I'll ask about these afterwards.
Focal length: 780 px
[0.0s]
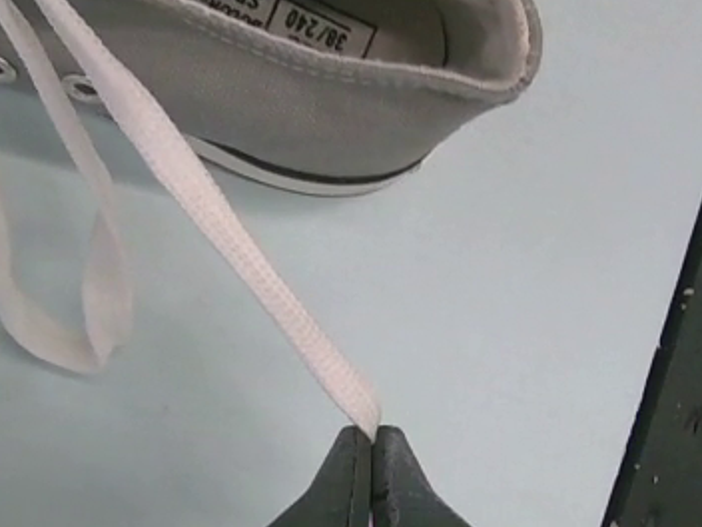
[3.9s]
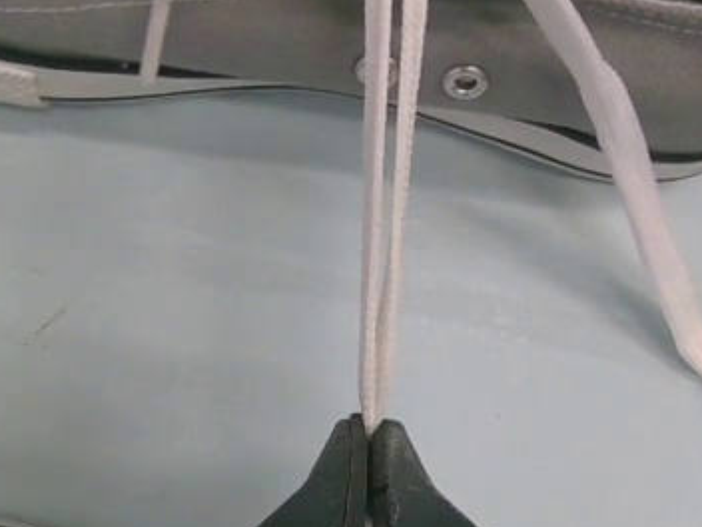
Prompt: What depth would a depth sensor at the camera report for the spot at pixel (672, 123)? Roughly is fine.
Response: Approx. 16 cm.

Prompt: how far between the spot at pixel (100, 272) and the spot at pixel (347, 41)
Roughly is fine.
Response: Approx. 9 cm.

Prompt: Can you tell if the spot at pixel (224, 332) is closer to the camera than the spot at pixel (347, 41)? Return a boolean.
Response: False

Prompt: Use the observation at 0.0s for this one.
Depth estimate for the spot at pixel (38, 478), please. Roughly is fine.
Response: Approx. 20 cm.

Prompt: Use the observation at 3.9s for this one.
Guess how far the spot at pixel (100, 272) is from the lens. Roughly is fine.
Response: Approx. 20 cm.

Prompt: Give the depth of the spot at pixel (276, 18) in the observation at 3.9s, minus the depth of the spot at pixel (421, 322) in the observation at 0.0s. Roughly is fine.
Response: -7 cm.

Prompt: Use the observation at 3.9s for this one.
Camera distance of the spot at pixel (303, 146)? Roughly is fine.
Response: Approx. 20 cm.

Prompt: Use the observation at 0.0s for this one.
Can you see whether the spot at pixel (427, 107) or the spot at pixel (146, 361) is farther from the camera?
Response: The spot at pixel (146, 361).

